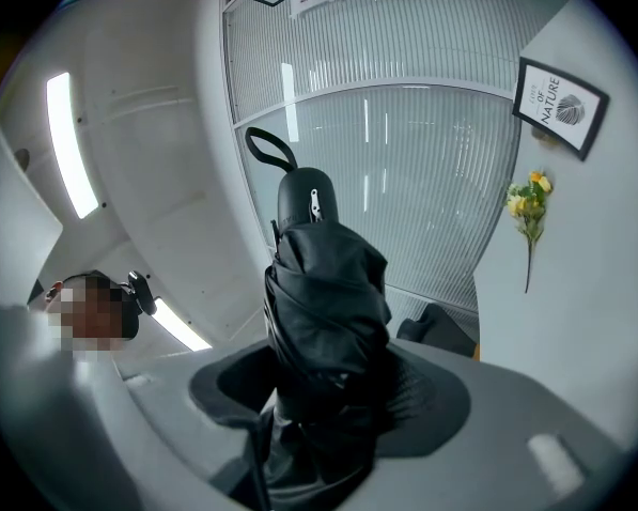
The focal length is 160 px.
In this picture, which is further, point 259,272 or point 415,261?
point 259,272

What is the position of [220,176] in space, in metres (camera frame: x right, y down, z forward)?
(-1.086, -0.863, 1.536)

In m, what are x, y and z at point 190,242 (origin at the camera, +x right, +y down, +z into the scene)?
(-1.805, -0.192, 1.948)

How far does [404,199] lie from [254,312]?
344.8cm

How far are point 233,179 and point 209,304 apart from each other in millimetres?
2133

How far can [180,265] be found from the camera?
6.143ft

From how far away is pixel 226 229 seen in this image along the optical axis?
209.7 cm

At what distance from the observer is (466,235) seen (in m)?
0.59

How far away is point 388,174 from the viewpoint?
67.4 cm

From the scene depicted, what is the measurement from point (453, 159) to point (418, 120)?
0.704 feet

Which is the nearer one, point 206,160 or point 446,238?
point 446,238

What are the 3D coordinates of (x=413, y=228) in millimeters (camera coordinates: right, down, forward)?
(478, -141, 743)

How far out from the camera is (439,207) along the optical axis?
613 millimetres

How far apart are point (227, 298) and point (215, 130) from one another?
8.547 feet

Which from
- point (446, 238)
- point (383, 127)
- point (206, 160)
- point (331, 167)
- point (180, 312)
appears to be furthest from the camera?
point (180, 312)

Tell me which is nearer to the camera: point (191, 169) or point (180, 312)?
point (191, 169)

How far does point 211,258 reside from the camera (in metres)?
2.28

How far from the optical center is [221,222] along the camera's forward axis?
80.55 inches

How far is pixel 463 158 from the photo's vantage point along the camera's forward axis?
0.45 meters

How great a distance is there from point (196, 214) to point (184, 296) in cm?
122.2

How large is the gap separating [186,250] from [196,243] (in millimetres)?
173

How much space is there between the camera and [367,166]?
0.71m

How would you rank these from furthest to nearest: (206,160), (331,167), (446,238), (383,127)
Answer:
1. (206,160)
2. (331,167)
3. (446,238)
4. (383,127)
